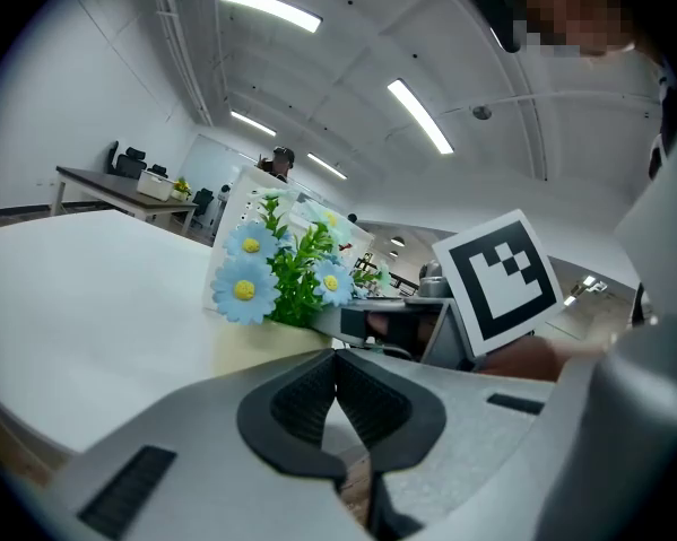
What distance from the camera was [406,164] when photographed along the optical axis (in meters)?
3.813

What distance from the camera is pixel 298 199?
21.9 cm

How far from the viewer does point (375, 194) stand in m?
4.981

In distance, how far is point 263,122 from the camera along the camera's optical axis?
3824 mm

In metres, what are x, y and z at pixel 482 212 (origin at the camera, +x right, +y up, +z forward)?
(2.554, 1.015, 2.425)

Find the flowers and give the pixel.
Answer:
[279, 279]

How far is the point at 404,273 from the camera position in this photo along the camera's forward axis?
20.070 ft

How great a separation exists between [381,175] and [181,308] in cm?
580.8

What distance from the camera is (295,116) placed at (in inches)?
134.45

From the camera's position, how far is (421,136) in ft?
8.733

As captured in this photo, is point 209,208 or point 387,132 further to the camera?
point 209,208

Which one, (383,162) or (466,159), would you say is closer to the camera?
(466,159)

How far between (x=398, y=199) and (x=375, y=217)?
82.7cm

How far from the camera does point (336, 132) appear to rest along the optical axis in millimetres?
3744

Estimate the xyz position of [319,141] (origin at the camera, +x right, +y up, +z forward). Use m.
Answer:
(-0.549, 3.754, 4.228)

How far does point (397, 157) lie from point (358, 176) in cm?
197.9

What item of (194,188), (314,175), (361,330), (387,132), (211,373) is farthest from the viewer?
(314,175)

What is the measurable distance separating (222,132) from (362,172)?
447.6cm
